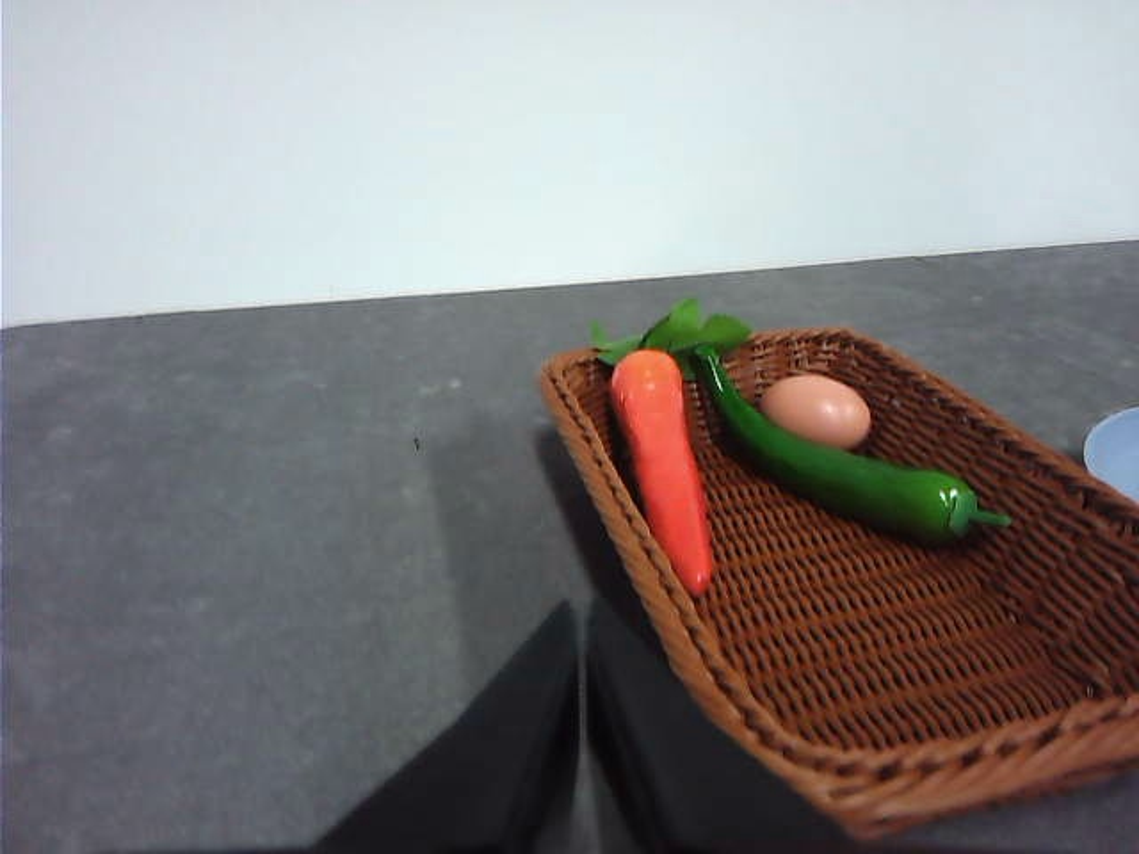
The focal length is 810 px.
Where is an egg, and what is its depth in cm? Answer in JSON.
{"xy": [815, 408], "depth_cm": 42.7}
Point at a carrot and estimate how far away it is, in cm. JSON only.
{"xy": [646, 386], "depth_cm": 41.0}
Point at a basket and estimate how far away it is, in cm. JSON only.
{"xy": [912, 684], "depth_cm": 30.1}
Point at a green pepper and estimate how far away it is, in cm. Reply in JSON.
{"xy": [922, 506], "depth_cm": 35.3}
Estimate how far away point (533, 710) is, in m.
0.088
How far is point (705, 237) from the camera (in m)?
0.787
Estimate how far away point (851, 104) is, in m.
0.756
